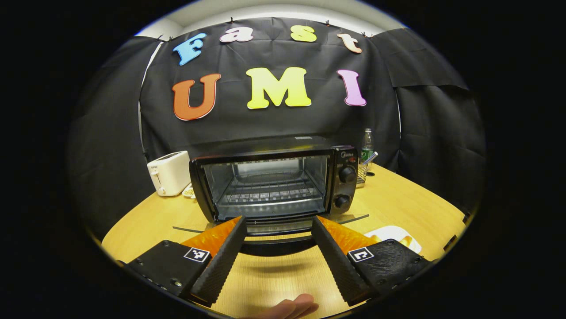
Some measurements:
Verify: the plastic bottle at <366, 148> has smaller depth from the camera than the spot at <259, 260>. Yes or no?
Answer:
no
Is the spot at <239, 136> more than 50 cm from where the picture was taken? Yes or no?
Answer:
yes
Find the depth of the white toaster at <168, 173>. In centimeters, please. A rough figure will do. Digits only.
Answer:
40
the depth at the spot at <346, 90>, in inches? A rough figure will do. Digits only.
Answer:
27
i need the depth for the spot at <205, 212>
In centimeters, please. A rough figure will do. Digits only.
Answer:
27
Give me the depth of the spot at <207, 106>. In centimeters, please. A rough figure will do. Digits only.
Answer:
63
